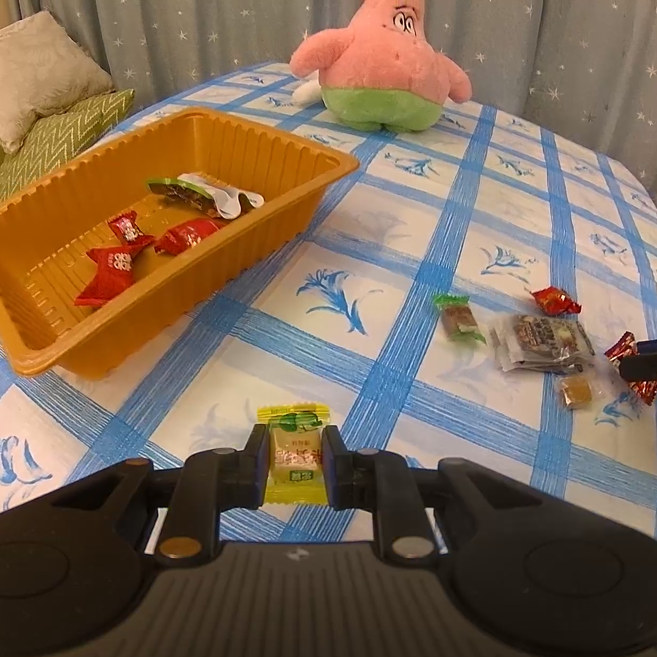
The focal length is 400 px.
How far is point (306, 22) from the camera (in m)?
0.645
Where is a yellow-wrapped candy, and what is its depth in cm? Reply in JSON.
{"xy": [294, 458], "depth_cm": 14.3}
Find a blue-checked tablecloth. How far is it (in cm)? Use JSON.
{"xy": [414, 223], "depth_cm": 34.0}
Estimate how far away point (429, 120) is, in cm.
43.9
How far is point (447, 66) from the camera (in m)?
0.407
